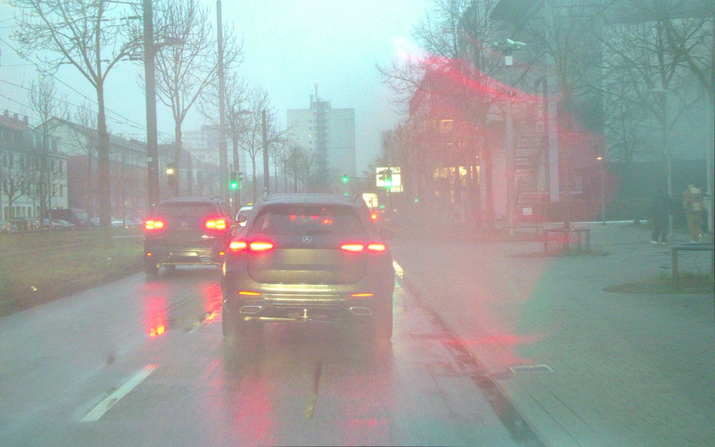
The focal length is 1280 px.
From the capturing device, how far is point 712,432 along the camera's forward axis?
26.4 feet

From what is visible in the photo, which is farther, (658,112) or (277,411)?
(658,112)

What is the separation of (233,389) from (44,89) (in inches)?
2429

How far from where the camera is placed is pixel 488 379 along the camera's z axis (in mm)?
12835

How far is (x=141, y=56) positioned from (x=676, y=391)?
85.3ft

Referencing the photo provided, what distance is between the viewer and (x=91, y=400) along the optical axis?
9.33 meters

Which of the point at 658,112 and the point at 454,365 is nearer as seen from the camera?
the point at 454,365

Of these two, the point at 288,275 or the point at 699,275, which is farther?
the point at 699,275

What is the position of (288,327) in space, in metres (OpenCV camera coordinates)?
(-0.67, 1.09, 12.86)

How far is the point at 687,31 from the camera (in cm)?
1975

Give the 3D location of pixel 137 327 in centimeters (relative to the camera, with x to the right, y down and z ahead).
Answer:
(-218, 108, 1277)

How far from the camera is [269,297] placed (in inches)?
508

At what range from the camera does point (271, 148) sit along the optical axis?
13.0 m

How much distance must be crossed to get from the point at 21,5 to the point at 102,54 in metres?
2.63

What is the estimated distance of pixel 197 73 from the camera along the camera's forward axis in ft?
149

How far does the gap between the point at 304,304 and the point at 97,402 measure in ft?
11.4

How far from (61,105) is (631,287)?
56720 millimetres

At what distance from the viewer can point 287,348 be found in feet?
42.2

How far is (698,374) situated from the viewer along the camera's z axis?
1056 centimetres

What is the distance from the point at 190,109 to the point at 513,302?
29.1m

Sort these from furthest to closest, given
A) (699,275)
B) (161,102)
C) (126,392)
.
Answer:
(161,102)
(699,275)
(126,392)

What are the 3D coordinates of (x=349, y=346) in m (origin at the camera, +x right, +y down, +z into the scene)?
(-0.06, 1.27, 12.83)

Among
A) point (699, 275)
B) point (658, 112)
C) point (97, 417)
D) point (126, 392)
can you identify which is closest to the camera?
point (97, 417)
